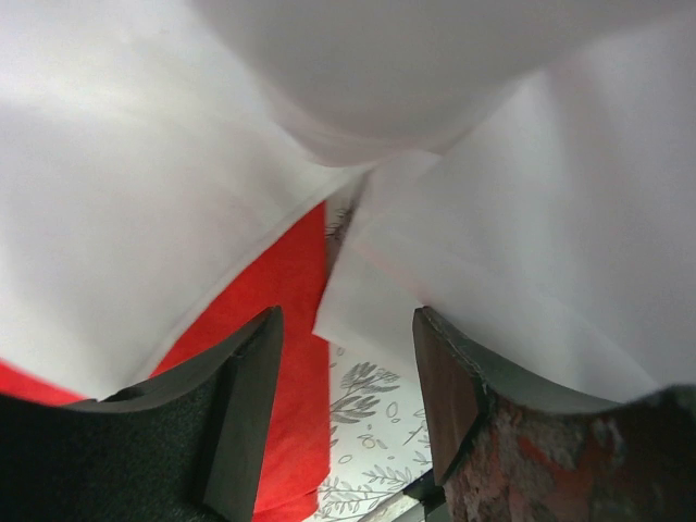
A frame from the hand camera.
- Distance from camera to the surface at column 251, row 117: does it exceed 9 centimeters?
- Yes.
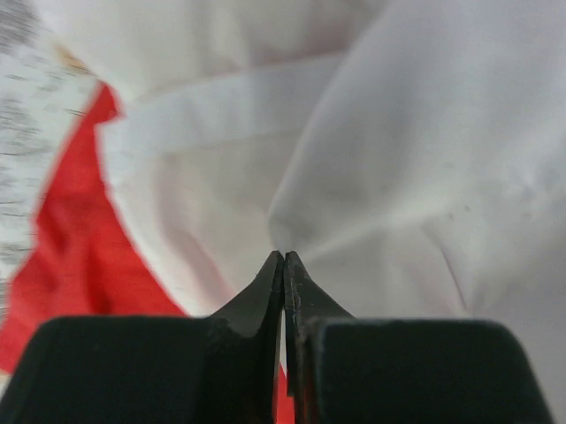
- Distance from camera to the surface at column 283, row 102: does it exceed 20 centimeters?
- No.
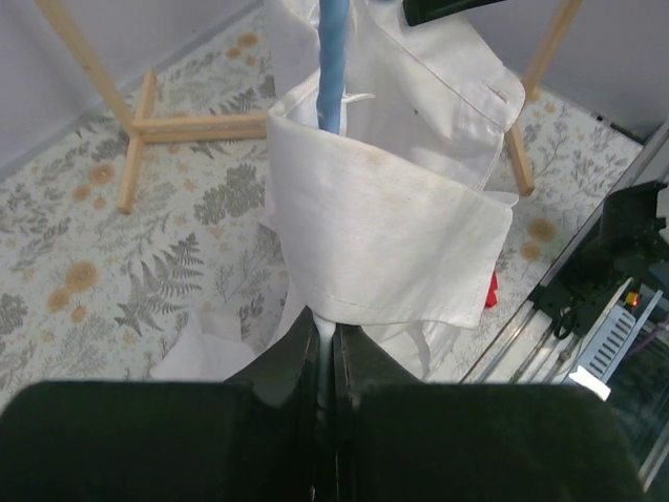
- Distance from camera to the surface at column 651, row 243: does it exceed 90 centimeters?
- No.
